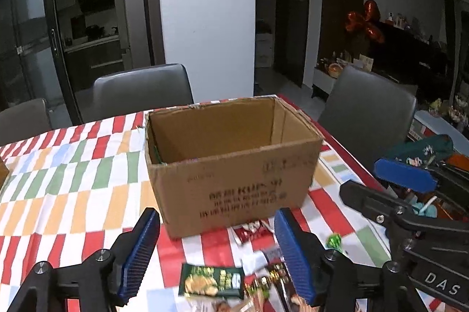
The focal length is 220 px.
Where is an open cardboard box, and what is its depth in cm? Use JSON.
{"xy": [231, 184], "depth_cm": 27.4}
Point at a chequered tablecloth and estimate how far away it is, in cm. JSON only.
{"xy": [66, 184], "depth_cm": 42.4}
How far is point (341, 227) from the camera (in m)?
0.325
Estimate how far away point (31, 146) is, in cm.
56.2
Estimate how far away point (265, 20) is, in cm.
308.5
